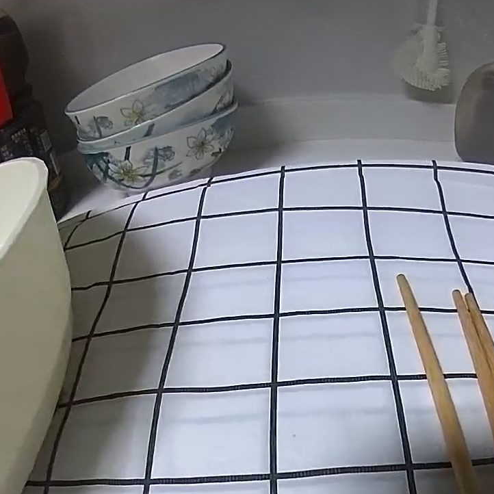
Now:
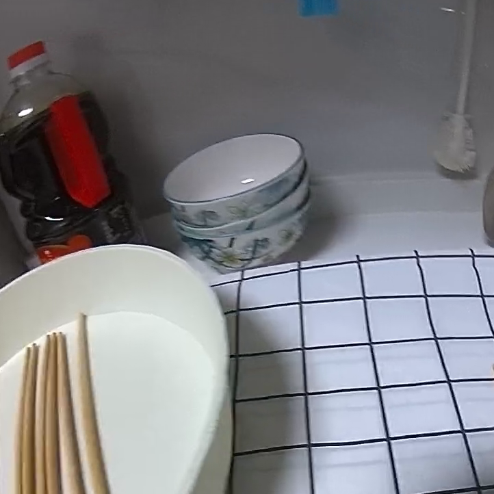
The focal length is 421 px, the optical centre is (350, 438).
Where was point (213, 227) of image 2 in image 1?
[107, 137]
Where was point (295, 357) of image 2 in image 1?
[179, 280]
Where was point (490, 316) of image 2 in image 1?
[453, 236]
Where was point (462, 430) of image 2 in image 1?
[394, 376]
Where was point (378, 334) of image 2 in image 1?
[293, 251]
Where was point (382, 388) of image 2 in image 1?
[281, 317]
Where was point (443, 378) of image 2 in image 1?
[377, 305]
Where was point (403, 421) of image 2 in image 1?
[303, 361]
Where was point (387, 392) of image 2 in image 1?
[288, 321]
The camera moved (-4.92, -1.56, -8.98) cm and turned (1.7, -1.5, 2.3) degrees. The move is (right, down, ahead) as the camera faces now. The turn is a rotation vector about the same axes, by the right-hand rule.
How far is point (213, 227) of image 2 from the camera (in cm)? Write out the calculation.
In image 1: (107, 137)
Lens distortion: too large to triangulate
Depth ≈ 27.5 cm
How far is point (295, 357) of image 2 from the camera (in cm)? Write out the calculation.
In image 1: (179, 280)
Lens distortion: too large to triangulate
Depth ≈ 28.9 cm
